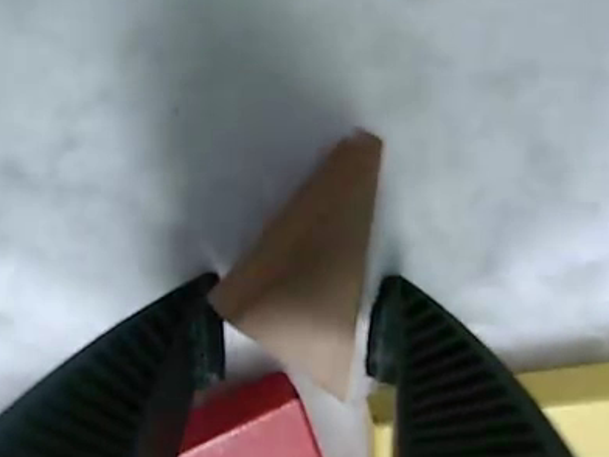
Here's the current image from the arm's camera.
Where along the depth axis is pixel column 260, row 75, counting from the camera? approximately 97 mm
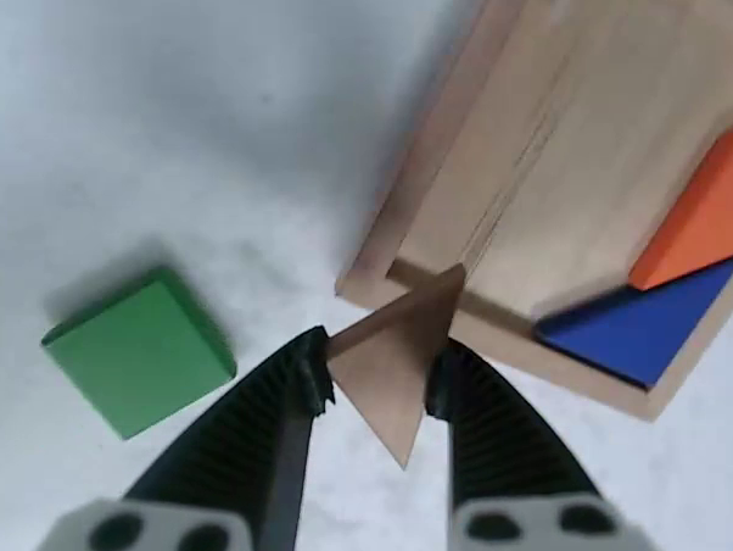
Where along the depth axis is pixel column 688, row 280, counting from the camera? approximately 168 mm
